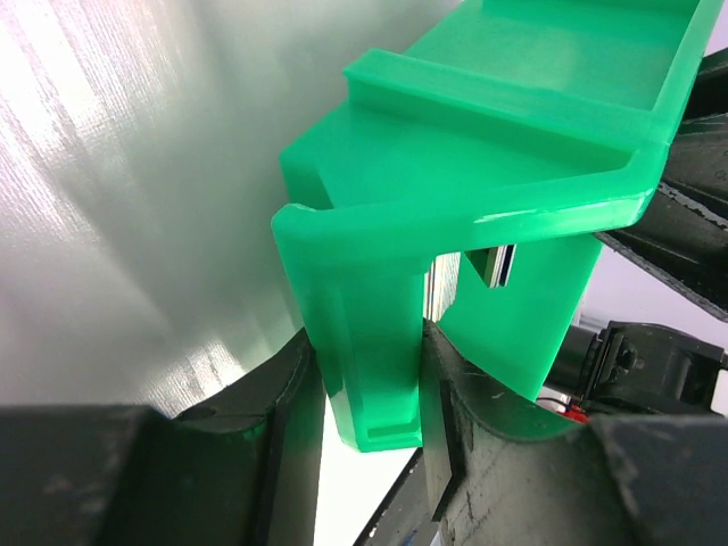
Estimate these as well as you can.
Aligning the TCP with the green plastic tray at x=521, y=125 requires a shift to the right.
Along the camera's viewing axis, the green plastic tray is 9.6 centimetres out.
